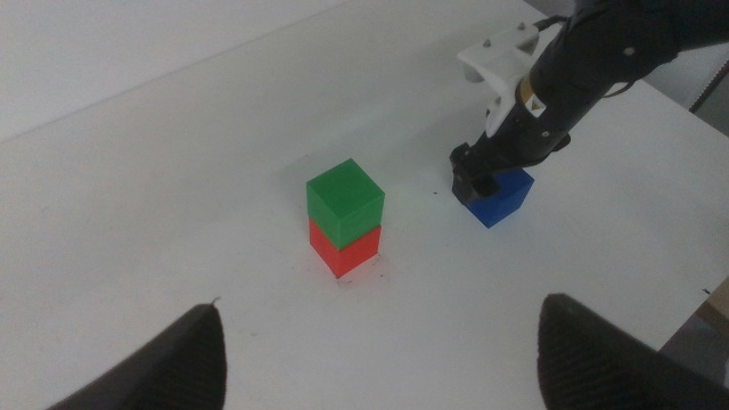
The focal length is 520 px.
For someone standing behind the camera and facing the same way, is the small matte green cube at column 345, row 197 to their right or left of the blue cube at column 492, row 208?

Left

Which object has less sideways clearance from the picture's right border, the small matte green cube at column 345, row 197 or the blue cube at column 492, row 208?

The blue cube

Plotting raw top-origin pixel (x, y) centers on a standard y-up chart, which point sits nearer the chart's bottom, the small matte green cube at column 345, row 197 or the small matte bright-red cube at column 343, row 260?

The small matte green cube

